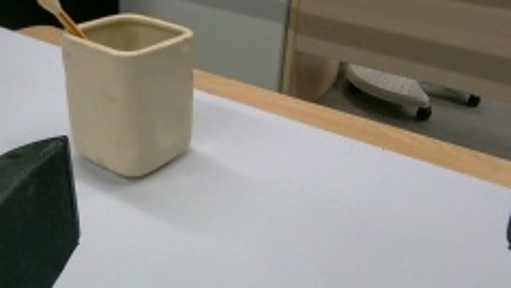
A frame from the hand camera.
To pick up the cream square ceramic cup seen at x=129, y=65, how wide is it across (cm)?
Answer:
That'd be about 9.4 cm.
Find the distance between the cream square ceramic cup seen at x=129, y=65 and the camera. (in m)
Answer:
Looks like 0.316 m.
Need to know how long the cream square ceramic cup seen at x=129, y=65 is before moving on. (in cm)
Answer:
I'd guess 13.6 cm.
